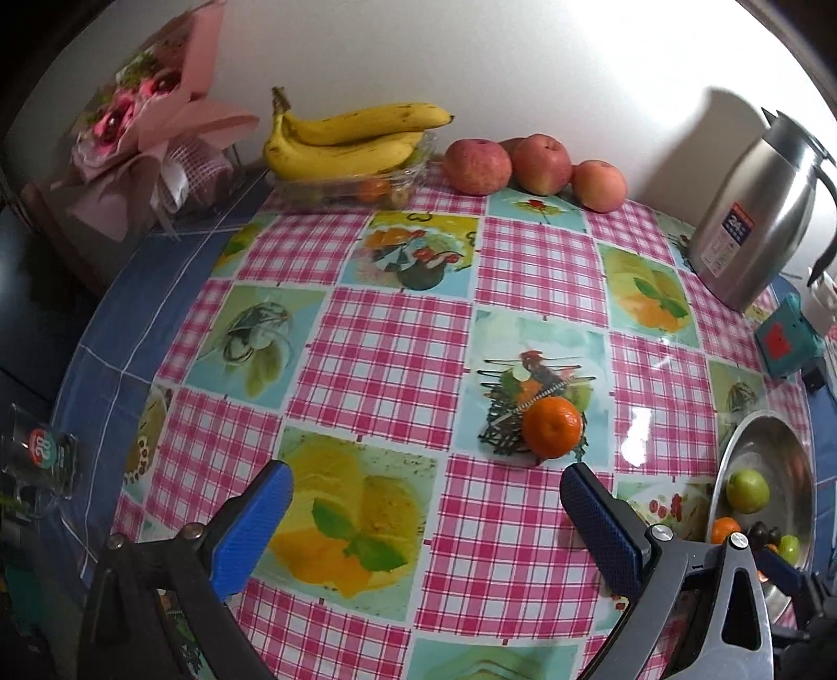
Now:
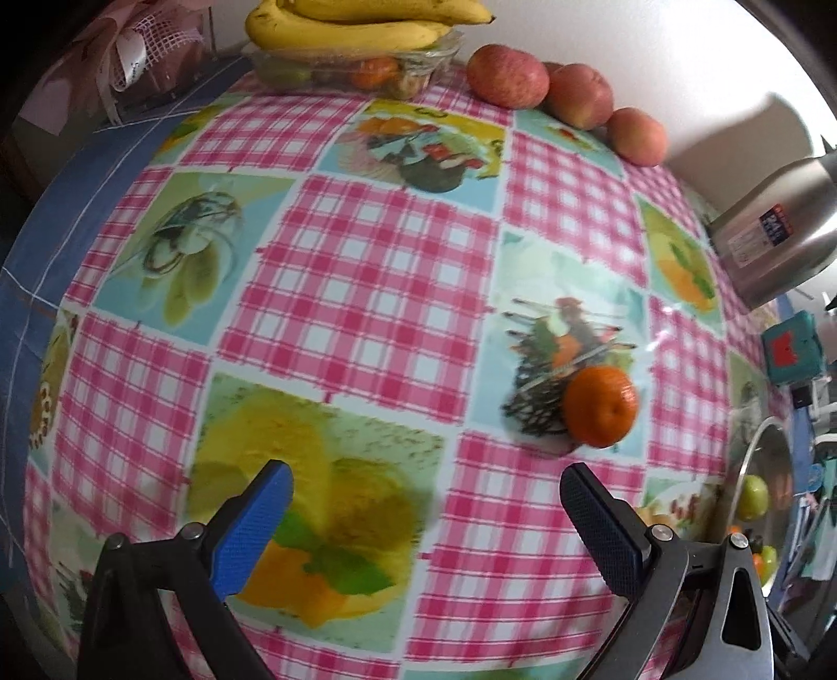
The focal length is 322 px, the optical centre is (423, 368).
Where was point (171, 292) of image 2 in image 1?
[249, 375]
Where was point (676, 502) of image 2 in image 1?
[656, 502]
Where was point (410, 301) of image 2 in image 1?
[410, 371]
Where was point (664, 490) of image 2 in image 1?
[638, 492]
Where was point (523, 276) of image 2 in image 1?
[492, 341]
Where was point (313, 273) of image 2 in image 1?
[345, 359]
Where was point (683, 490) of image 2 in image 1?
[662, 491]
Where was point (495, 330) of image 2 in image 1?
[471, 384]
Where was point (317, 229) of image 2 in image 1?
[345, 328]
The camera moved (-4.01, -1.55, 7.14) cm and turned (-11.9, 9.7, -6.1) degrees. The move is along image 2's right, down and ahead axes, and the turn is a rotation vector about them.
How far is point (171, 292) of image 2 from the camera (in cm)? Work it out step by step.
In image 1: (249, 375)
Lens distortion: too large to triangulate
Depth ≈ 13.3 cm
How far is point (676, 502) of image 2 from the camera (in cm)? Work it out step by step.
In image 1: (656, 502)
Lens distortion: too large to triangulate
Depth ≈ 15.3 cm
